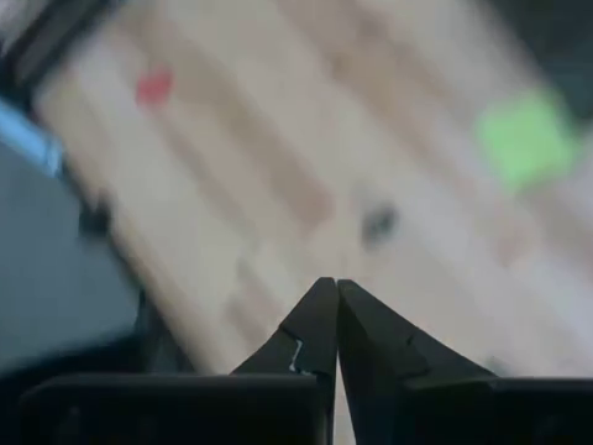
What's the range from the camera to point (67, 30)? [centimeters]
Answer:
Estimated at 52.3 centimeters.
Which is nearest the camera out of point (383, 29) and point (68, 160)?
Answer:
That would be point (383, 29).
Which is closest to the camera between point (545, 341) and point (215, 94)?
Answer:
Point (545, 341) is nearer.
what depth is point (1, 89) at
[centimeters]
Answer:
Roughly 51.9 centimeters.
